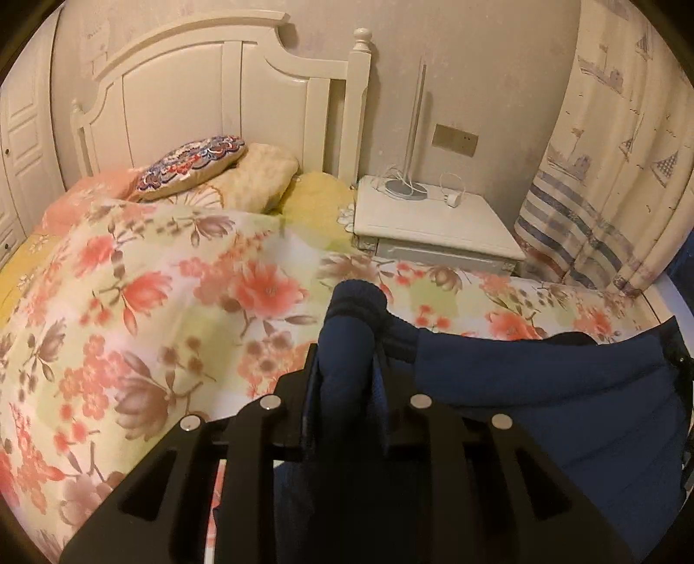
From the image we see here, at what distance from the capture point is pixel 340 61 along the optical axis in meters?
0.641

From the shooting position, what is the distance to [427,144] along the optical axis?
2.853 feet

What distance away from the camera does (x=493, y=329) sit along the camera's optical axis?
0.903 feet

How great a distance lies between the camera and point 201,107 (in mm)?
746

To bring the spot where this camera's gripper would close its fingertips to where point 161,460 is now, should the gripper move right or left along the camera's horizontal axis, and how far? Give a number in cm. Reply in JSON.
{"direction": "left", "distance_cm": 5.0}

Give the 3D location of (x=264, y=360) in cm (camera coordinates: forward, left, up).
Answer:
(22.6, 7.3, -6.8)

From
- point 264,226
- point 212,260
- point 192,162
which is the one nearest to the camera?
point 212,260

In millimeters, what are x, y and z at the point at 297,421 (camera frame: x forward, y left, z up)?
(72, 15, -41)

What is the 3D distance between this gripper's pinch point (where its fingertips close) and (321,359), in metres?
0.029

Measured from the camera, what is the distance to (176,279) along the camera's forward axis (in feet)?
0.732

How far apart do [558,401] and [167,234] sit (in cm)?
41.2

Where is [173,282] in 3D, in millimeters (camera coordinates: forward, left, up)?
(219, 166, 2)

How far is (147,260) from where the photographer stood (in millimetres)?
222

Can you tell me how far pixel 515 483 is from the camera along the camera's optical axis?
4.1 centimetres

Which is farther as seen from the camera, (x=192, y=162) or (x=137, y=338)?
(x=192, y=162)

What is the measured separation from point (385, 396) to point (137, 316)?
0.221 m

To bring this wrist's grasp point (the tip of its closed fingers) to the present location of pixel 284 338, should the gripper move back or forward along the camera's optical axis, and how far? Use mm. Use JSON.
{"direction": "forward", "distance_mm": 116}

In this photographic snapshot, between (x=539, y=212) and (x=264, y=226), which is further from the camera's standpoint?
(x=539, y=212)

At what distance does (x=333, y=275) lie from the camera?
0.316 meters

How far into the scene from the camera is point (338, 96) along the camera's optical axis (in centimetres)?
74.5

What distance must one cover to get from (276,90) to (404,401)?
3.252 feet

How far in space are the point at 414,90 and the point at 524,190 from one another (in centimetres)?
63.2

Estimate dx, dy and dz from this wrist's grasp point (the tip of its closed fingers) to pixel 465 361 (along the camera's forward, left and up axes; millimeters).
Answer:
(20, -75, -13)

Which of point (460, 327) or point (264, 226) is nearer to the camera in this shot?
point (460, 327)

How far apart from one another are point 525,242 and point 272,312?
845 millimetres

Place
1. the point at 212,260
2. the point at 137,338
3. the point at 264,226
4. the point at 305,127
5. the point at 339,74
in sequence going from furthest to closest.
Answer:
the point at 305,127 > the point at 339,74 > the point at 264,226 > the point at 212,260 > the point at 137,338

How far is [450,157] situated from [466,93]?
27.3 centimetres
